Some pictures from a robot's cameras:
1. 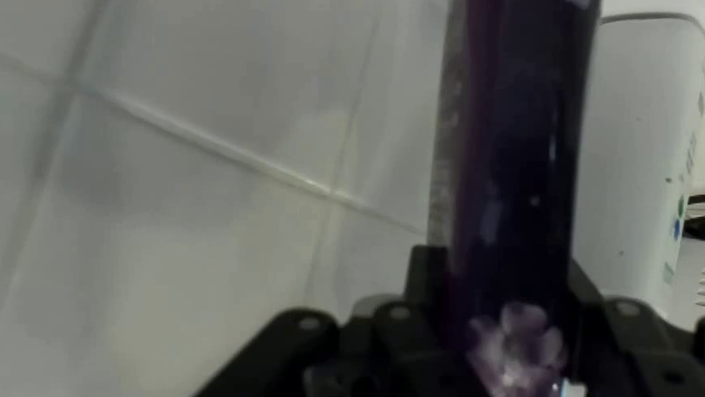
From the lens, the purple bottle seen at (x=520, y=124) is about 12 cm away.
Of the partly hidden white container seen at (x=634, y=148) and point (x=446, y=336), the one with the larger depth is the partly hidden white container seen at (x=634, y=148).
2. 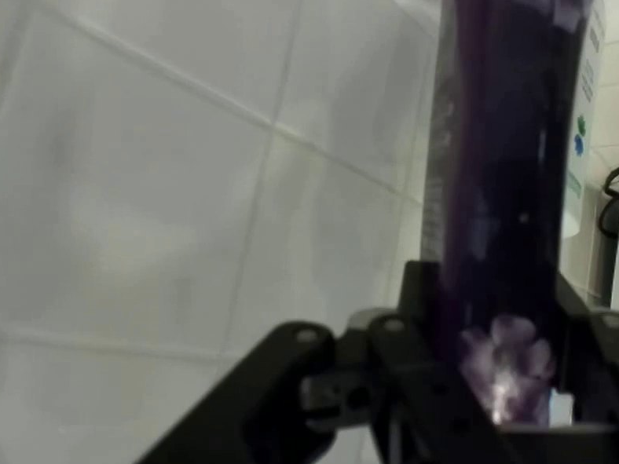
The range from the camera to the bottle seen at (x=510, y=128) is 12 cm.
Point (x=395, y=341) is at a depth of 12 cm.
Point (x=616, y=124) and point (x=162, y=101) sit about 37 cm from each other.
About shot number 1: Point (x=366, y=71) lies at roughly 26 cm from the camera.
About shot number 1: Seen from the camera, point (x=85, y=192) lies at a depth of 18 cm.
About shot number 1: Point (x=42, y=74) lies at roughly 17 cm from the camera.
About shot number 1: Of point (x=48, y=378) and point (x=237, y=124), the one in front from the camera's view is point (x=48, y=378).
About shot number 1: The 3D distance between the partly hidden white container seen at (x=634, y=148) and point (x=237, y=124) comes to 17 cm.
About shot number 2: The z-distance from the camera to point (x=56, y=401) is 22 cm.
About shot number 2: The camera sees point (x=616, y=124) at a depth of 44 cm.
